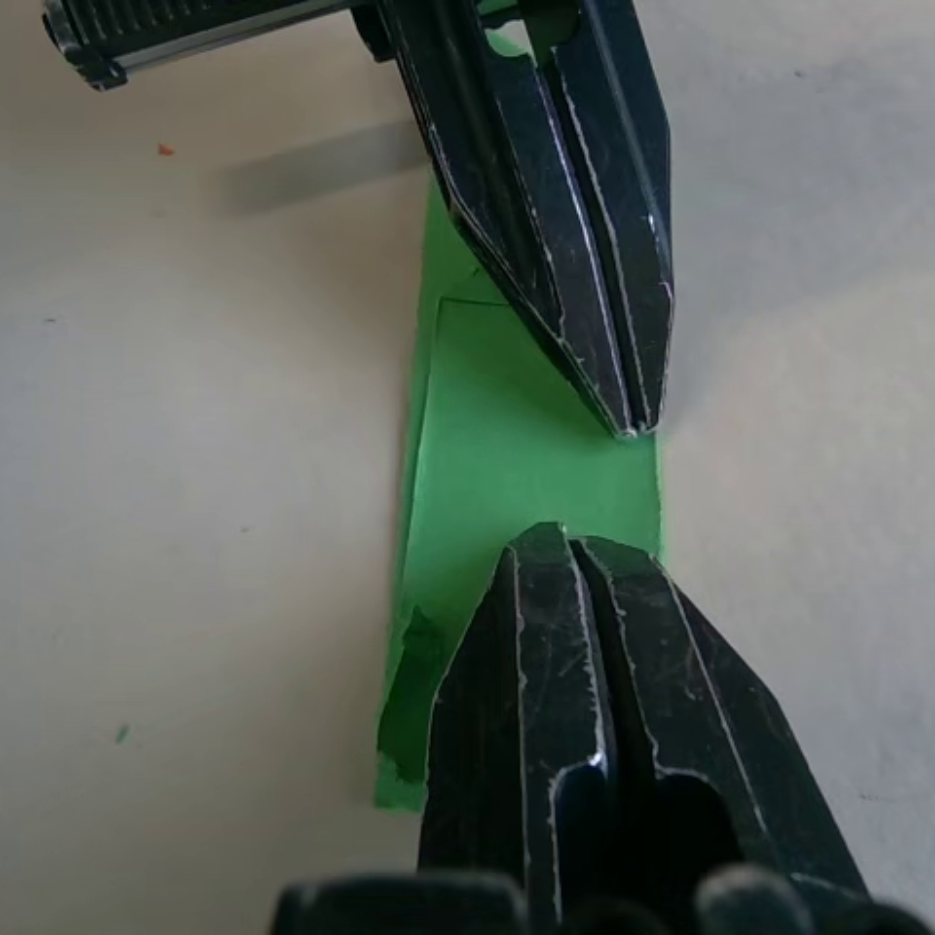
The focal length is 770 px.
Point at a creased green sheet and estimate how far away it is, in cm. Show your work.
Location: (509, 452)
Edge pixels: (404, 498), (658, 523)
Span in the image = √((658 − 404)² + (523 − 498)²) = 255 px
Physical span ≈ 3.8 cm
Distance from the camera = focal length × physical span / span in the image = 770 × 3.8 / 255 = 11.5 cm
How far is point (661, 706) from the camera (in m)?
0.063
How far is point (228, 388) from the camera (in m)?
0.123
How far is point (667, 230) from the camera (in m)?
0.111
